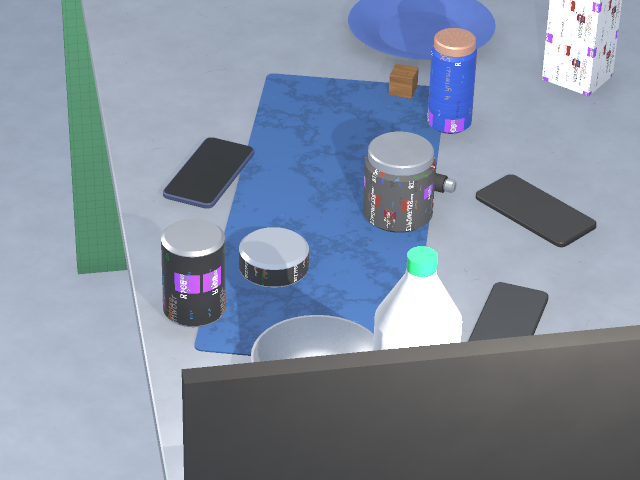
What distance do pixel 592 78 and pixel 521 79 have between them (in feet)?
0.343

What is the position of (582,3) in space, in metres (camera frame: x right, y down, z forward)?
(0.356, -0.320, 2.779)

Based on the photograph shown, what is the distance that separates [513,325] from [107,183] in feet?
4.821

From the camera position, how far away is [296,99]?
282.3cm

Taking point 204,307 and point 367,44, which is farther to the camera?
point 367,44

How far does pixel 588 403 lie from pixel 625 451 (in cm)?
7.6

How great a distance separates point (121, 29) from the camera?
2971 mm

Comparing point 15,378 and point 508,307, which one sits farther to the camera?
point 15,378

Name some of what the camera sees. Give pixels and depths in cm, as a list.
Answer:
- can (273, 257): 246.6 cm
- phone (536, 210): 260.9 cm

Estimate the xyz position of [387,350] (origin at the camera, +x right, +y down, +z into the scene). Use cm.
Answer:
(5.9, 9.7, 180.3)

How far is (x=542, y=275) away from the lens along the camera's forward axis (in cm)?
251.1

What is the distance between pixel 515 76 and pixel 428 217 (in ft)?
1.301

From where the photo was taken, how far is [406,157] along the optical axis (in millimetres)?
2529

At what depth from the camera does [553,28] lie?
111.35 inches

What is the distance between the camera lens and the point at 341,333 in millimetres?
2370

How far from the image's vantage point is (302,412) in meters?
1.803

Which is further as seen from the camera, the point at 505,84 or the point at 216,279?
the point at 505,84

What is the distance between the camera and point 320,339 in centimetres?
237.3
